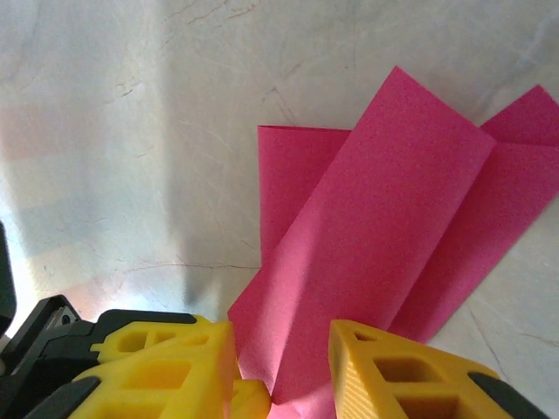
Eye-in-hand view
- the pink paper at 373,220, width
Report lengths in centimeters. Roughly is fine.
- 3 cm
- How much distance separates the camera from the pink paper at 373,220? Report lengths in centimeters. Roughly is fine.
- 9 cm
